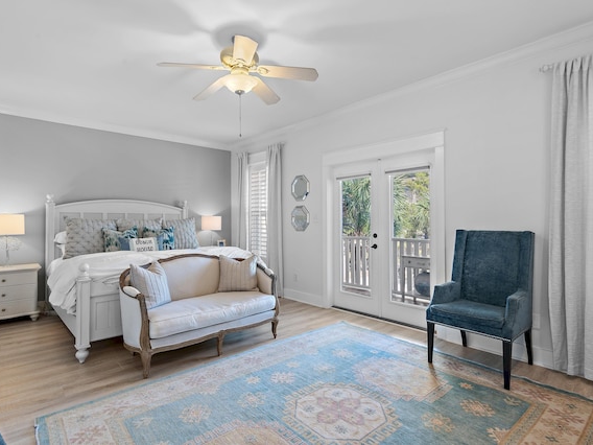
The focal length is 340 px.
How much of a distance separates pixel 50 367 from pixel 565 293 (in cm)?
436

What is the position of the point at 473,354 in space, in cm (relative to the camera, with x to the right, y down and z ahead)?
(165, 124, 323)

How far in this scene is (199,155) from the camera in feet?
20.2

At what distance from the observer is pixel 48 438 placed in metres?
1.91

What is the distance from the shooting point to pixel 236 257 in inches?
164

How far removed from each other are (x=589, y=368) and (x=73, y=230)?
5.39 metres

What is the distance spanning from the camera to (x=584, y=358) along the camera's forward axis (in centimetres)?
273

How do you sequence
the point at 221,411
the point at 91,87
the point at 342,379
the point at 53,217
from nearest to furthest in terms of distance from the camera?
1. the point at 221,411
2. the point at 342,379
3. the point at 91,87
4. the point at 53,217

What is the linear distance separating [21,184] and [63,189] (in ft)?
1.55

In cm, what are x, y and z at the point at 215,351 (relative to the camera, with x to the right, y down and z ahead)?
(-80, 126, 329)

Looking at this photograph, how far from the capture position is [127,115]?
4669 mm

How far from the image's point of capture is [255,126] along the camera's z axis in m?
5.37

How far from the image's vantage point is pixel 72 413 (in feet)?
7.12

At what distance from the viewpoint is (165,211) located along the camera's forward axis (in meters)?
5.58

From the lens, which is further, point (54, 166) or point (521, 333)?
point (54, 166)

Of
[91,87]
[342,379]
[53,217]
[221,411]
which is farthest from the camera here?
[53,217]

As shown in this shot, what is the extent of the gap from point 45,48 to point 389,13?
2.88 m

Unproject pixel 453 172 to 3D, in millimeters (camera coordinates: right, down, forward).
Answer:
(1614, -511, 3549)

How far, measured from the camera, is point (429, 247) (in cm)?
385

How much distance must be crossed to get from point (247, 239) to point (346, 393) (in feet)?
13.2

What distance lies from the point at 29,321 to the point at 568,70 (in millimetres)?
6273

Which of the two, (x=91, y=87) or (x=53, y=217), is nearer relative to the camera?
(x=91, y=87)

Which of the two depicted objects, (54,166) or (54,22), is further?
(54,166)
